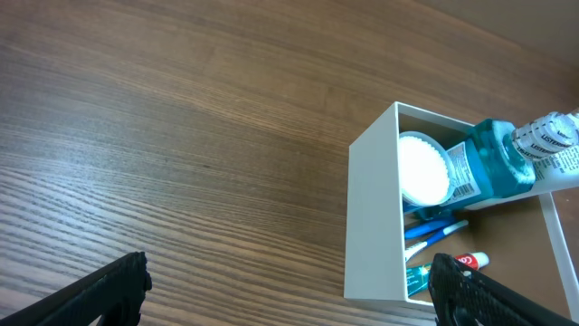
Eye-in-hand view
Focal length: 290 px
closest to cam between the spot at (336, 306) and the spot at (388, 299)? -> the spot at (388, 299)
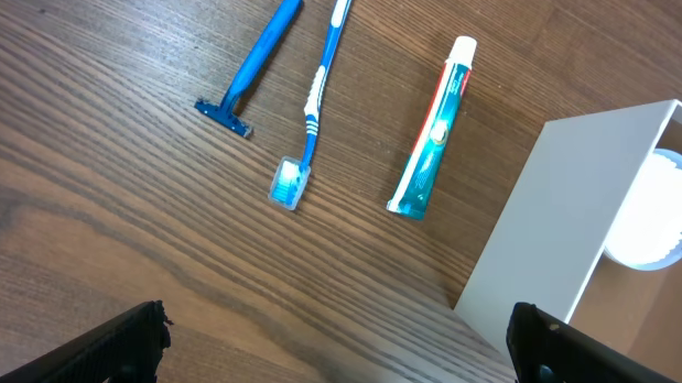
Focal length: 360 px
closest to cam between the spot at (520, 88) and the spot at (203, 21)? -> the spot at (203, 21)
